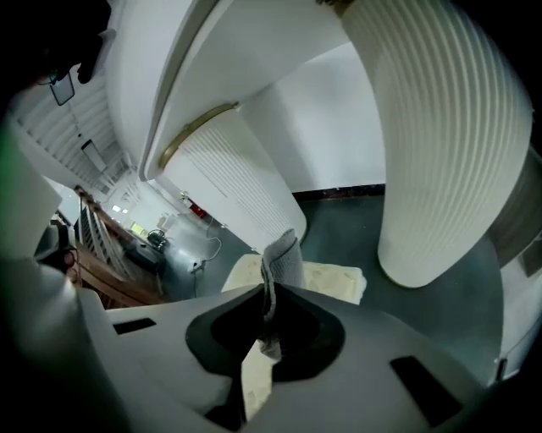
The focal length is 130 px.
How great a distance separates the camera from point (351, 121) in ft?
1.373

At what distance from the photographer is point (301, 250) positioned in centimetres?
69.0

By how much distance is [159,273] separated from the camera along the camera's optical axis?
1434 mm

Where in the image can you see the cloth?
[284,254]

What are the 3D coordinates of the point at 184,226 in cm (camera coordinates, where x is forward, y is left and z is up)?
(240.3, 186.3, -17.3)

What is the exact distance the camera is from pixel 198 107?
0.797ft

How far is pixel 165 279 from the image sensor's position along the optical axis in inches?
52.86

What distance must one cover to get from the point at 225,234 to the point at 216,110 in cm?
111.7

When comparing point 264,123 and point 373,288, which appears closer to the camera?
point 373,288

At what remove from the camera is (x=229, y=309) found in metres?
0.062

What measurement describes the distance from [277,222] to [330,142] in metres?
0.471

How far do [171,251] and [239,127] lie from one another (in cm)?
243.3

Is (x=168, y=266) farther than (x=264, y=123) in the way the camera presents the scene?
Yes

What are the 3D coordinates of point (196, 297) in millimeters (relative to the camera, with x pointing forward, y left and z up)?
(870, 631, -658)

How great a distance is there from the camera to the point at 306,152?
2.080ft

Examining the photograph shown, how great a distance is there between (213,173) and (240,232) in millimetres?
295

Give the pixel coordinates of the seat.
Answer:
(334, 279)

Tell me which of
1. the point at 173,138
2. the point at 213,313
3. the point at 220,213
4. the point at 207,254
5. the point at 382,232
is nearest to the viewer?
the point at 213,313

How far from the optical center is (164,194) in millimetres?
2589
